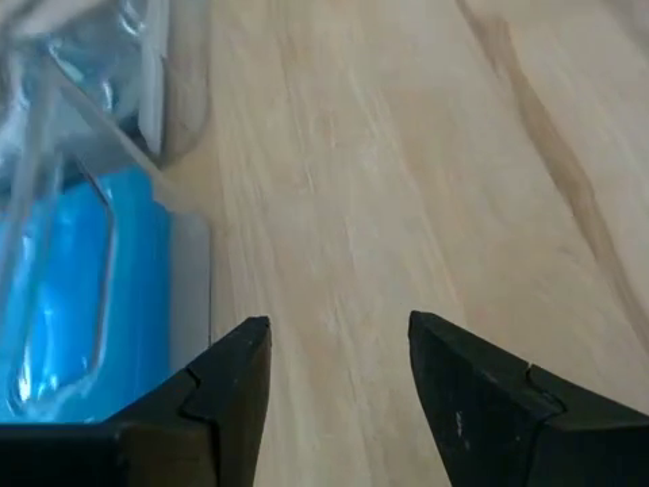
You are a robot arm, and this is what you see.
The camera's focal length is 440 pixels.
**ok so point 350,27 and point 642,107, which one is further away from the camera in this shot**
That's point 350,27.

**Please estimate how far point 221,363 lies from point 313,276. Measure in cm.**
Around 11.4cm.

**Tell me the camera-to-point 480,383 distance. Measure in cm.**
It's roughly 7.4cm from the lens.

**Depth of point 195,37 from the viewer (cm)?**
I'd say 29.0cm.

